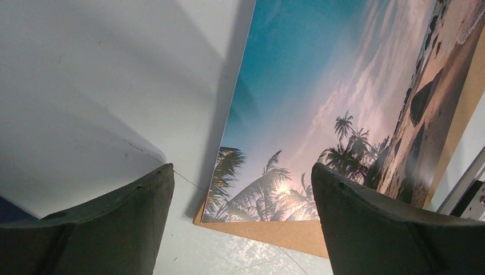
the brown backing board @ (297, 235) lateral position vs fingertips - 1.9 inches to the right
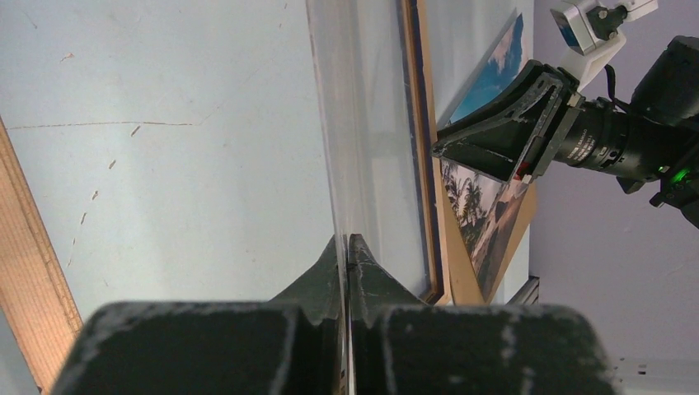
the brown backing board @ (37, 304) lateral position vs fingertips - 5.0 inches to the left
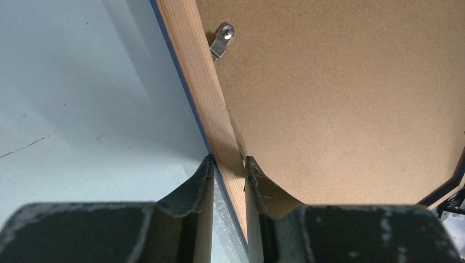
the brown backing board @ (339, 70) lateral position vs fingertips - 2.6 inches to the right
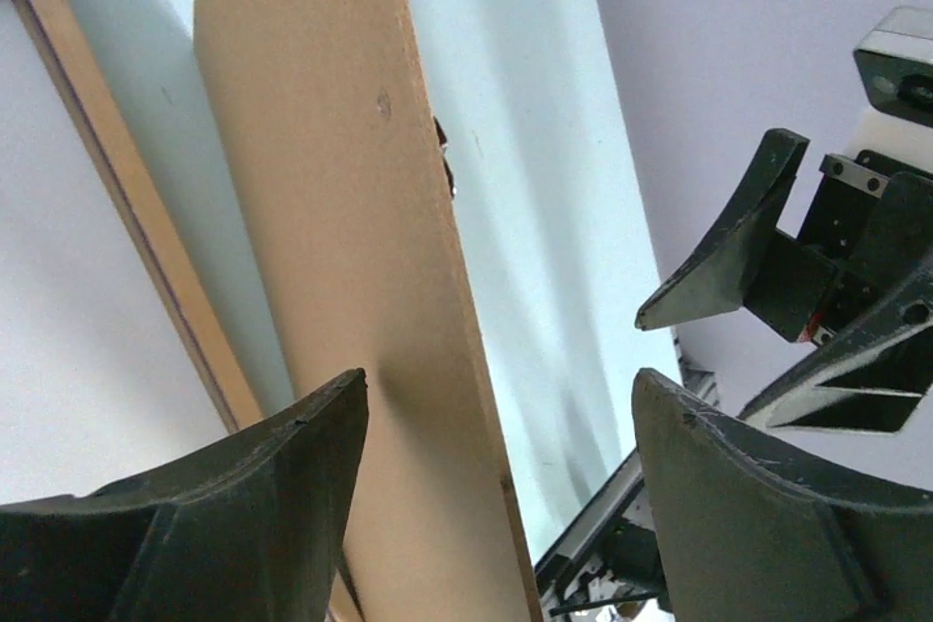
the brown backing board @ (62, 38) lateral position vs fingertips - 8.3 inches to the left
